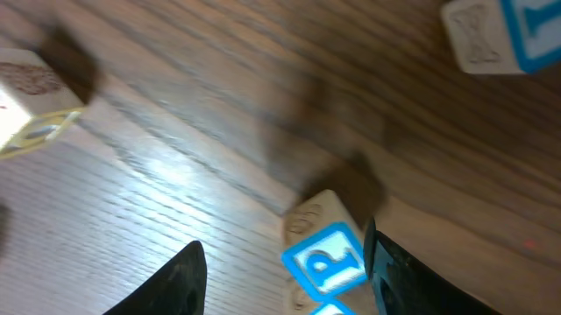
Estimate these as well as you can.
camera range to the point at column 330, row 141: 12.9 cm
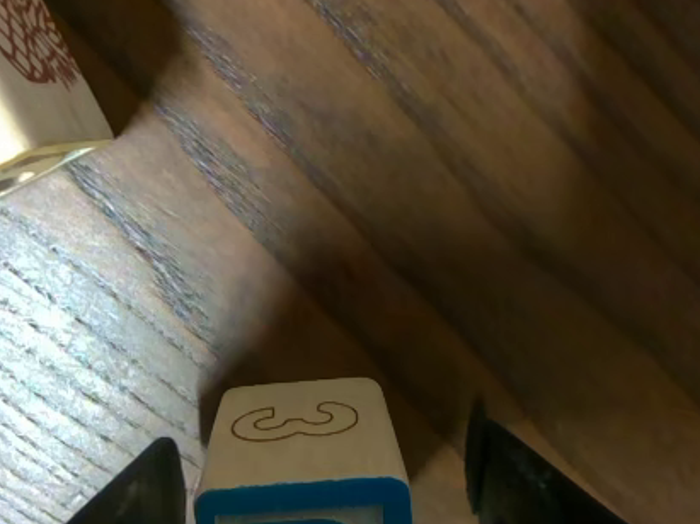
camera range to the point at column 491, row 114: 9.2 cm
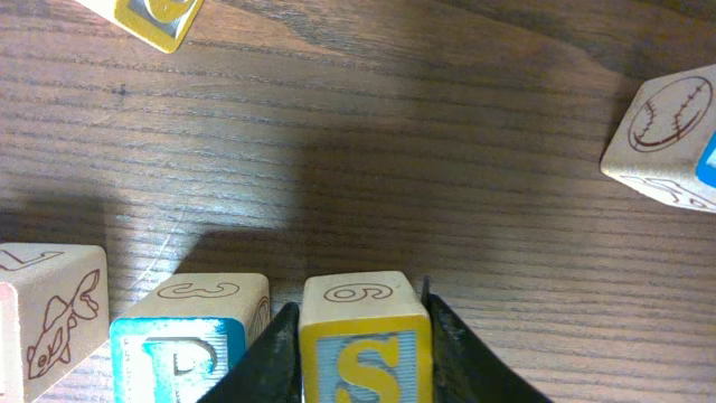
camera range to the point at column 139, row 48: 9.9 cm
